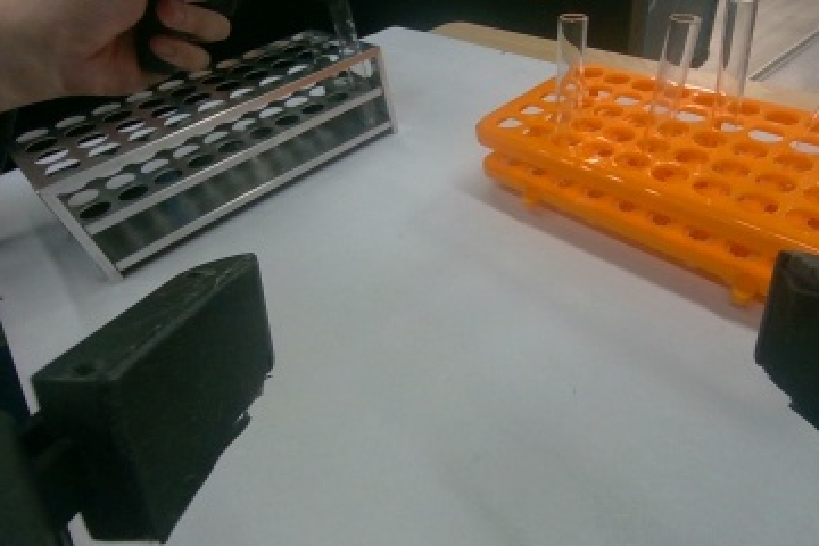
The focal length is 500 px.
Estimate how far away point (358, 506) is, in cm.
19.7
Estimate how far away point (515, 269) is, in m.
0.290
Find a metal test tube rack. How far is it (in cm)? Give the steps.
Pixel: (144, 176)
Opposite edges: (54, 213), (386, 88)
Size in pixels = √((386 - 54)² + (213 - 88)²) = 355 px
Actual size ≈ 24.1 cm
Depth = focal length × actual size / size in pixels = 500 × 24.1 / 355 = 33.9 cm
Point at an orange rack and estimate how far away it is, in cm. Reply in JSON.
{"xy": [724, 192], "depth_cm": 24.9}
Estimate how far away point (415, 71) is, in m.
0.535
